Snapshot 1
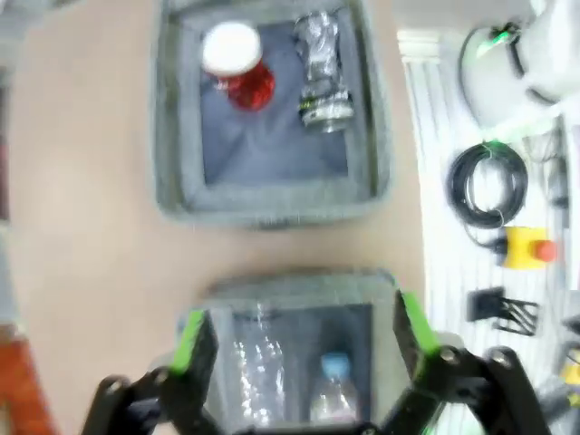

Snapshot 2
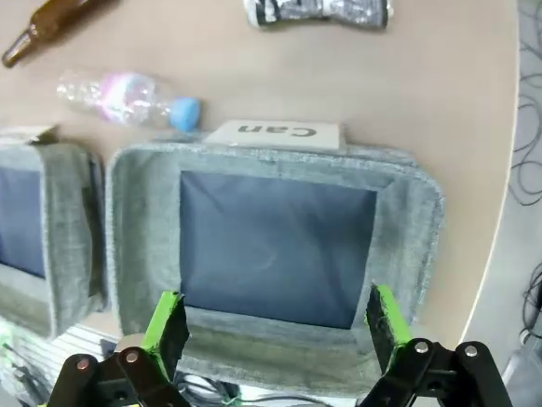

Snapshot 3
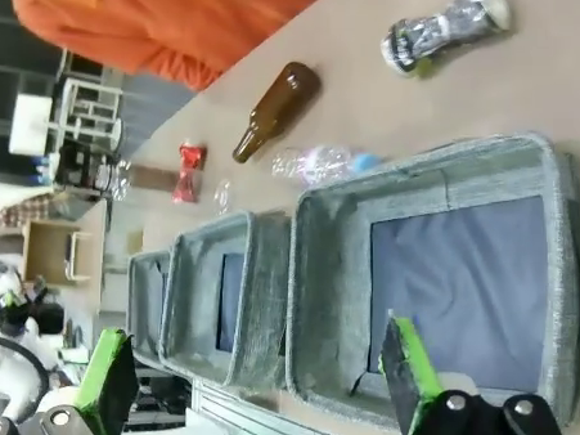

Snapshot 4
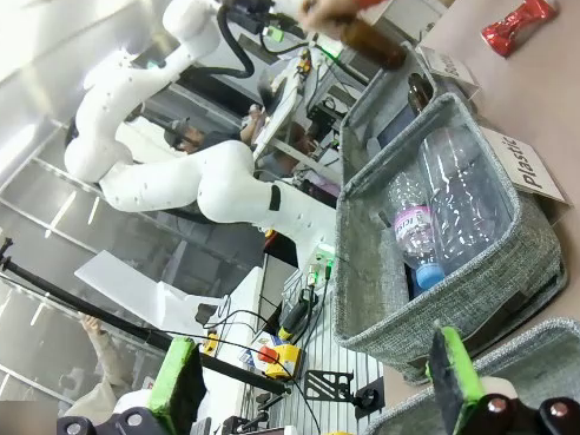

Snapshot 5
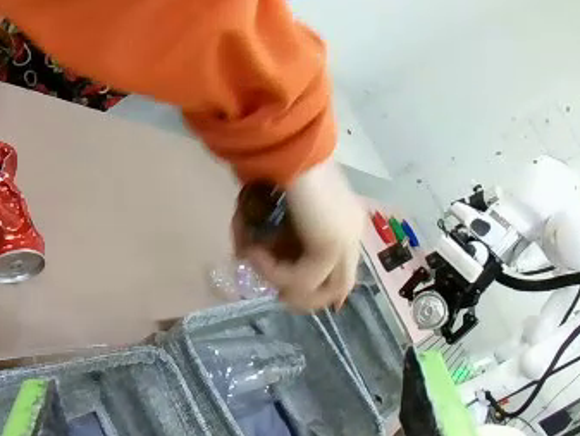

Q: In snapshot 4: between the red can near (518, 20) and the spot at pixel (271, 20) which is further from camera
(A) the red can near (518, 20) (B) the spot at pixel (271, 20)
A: B
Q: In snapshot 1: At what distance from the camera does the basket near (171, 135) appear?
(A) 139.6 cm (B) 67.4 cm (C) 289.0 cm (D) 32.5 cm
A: D
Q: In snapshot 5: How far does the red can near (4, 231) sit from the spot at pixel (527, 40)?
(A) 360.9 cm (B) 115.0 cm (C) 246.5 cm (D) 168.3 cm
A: A
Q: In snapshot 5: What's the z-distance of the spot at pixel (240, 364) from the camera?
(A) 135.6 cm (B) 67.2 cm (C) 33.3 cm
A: B
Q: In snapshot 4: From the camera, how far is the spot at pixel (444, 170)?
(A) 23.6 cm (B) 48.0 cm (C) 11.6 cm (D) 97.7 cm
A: B
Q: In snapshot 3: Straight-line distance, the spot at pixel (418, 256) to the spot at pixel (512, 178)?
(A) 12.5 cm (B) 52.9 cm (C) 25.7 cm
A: A
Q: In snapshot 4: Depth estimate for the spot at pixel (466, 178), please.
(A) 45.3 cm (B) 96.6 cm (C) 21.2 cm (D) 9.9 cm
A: A
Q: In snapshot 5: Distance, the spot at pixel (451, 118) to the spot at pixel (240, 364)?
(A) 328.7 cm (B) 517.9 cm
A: A
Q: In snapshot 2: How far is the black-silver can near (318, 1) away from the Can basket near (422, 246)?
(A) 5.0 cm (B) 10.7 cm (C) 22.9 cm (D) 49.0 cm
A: C
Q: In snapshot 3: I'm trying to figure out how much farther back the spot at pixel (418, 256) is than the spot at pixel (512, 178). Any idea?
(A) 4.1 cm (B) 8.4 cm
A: B
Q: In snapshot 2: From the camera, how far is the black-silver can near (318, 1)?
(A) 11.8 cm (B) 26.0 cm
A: B
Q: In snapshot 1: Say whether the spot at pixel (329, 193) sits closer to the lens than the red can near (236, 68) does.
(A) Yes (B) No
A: B
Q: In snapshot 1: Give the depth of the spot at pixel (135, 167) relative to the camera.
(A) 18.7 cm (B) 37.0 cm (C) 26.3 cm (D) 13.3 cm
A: B
